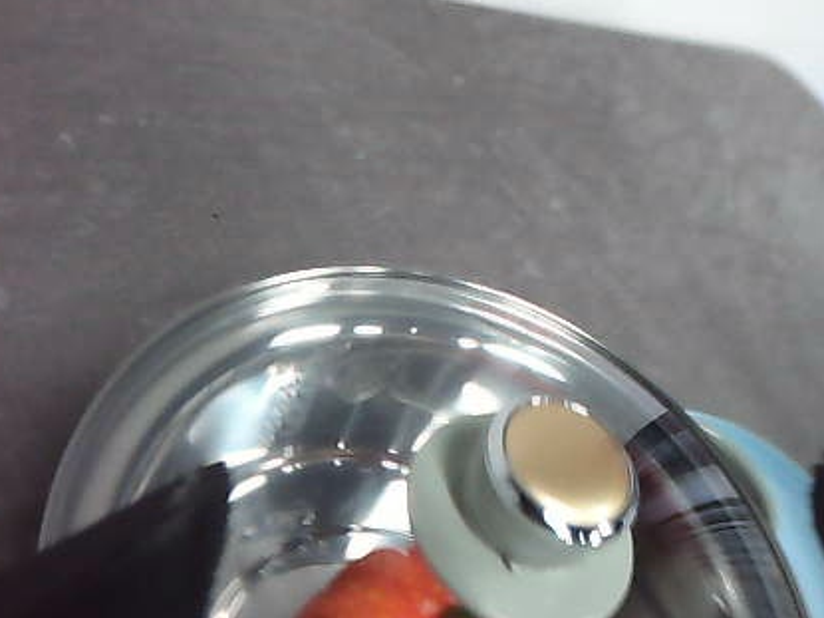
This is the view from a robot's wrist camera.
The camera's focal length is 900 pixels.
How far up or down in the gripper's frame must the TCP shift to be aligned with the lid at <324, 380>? 7.0 cm down
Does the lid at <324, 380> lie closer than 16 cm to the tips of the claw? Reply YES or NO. NO
